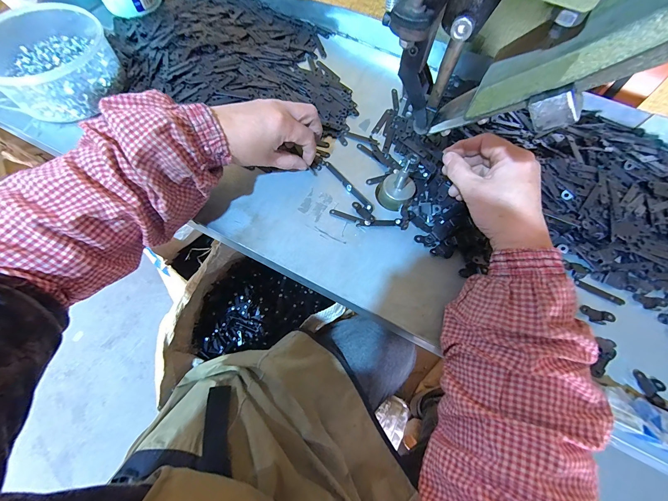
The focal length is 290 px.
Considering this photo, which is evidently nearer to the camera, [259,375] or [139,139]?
[139,139]

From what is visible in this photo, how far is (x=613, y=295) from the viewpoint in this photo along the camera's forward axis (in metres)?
0.318

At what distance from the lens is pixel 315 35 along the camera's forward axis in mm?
473

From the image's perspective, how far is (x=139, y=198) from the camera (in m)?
0.262

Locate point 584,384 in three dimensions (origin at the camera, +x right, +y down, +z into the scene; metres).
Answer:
(0.187, 0.100, 0.213)

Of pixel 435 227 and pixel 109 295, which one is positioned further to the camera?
pixel 109 295

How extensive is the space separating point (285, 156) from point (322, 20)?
12.34 inches

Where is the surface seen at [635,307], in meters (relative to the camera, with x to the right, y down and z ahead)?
(0.330, 0.063, 0.313)

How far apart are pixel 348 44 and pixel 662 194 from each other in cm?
48.7

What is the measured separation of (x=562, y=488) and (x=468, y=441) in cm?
6.3

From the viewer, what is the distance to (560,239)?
33.1 cm

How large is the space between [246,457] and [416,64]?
45.9 cm

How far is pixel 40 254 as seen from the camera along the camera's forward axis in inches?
9.01

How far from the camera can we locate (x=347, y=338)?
47.9 cm

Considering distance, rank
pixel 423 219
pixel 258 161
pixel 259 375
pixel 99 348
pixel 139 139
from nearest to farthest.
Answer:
pixel 139 139, pixel 258 161, pixel 423 219, pixel 259 375, pixel 99 348

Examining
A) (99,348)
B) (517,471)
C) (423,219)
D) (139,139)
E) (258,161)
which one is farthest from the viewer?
(99,348)

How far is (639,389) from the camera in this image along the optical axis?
0.284 meters

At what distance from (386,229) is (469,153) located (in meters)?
0.119

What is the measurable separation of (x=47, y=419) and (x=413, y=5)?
1.464 m

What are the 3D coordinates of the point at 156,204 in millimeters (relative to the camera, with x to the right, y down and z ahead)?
(-166, -43, 267)

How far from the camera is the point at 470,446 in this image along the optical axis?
0.788 ft

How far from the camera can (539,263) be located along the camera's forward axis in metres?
0.236

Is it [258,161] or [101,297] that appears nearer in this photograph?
[258,161]
